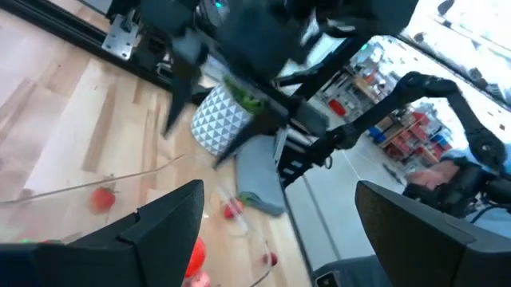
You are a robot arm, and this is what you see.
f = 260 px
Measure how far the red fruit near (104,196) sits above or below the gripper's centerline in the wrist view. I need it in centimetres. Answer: 10.6cm down.
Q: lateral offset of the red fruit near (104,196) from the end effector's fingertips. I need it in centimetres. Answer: 19.5cm to the left.
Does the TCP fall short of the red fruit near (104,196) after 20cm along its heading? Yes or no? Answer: No.
